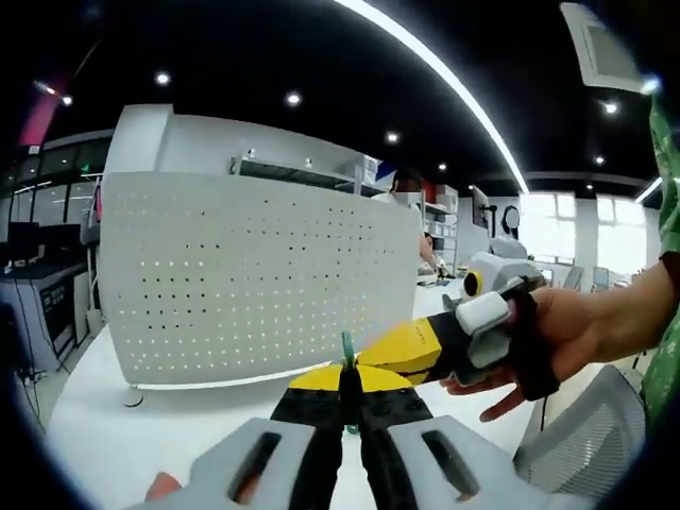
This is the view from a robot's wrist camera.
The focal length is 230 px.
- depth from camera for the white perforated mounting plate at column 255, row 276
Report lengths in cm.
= 35.4
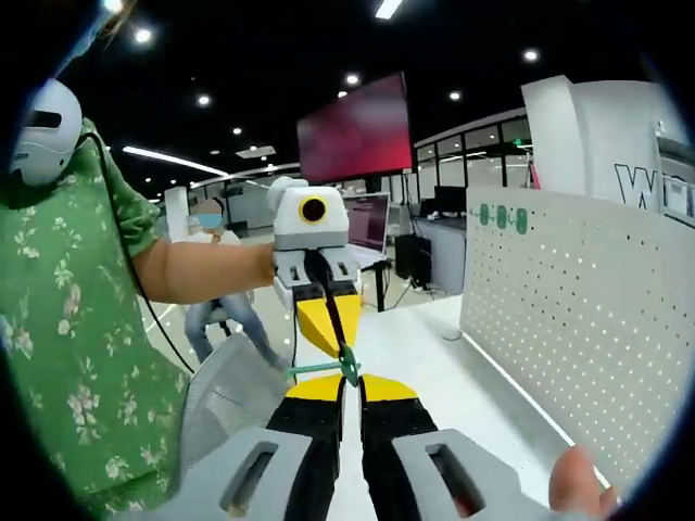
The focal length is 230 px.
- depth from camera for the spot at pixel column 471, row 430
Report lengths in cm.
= 27.4
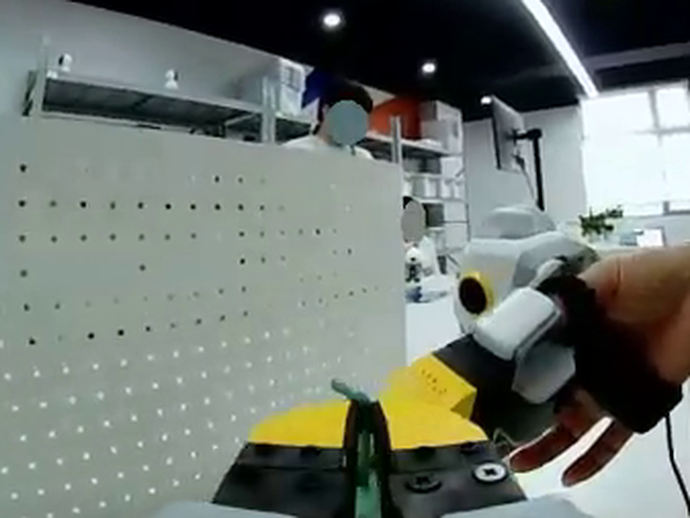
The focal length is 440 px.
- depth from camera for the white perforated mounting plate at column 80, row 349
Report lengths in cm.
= 29.1
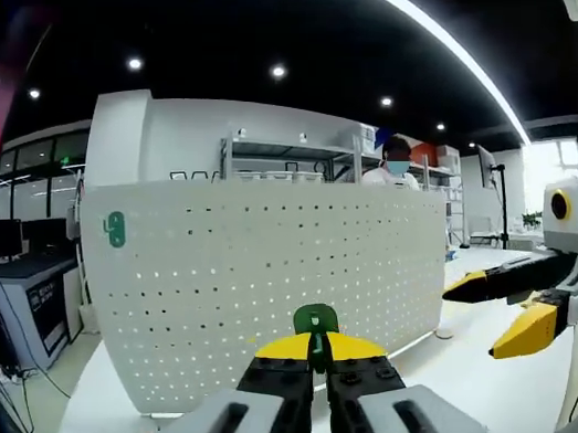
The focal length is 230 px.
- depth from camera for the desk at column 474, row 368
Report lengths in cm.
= 28.2
